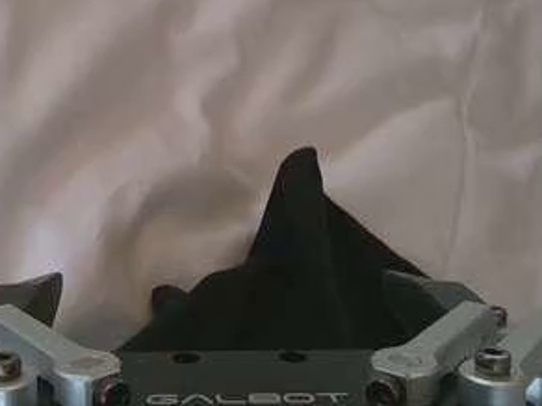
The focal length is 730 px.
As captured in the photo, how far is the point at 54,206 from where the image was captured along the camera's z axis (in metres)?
0.252

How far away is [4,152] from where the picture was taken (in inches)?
9.75

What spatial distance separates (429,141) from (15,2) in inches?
12.04

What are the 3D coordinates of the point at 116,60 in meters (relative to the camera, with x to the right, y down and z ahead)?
(-0.069, -0.064, 0.319)

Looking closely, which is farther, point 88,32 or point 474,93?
point 474,93

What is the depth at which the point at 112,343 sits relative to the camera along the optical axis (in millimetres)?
254

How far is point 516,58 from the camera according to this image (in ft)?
2.603

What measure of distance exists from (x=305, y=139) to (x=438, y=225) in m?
0.105

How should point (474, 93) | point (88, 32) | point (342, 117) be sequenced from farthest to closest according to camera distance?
point (474, 93)
point (342, 117)
point (88, 32)

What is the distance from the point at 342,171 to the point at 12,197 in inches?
8.46

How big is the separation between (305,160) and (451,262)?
0.166 metres

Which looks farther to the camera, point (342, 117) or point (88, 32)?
point (342, 117)

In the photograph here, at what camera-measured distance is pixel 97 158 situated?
28.1 centimetres

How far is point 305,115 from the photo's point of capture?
0.419 m

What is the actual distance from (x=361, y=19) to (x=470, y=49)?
17.8cm

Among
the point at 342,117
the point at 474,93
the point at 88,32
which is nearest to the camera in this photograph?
the point at 88,32

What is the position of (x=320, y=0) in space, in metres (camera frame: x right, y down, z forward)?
(0.034, -0.139, 0.499)

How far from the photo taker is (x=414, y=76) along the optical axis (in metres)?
0.550

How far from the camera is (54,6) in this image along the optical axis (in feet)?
0.998

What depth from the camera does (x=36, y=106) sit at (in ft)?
0.877

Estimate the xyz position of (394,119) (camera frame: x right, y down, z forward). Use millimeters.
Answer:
(80, -56, 491)

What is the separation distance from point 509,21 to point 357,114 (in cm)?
47.0
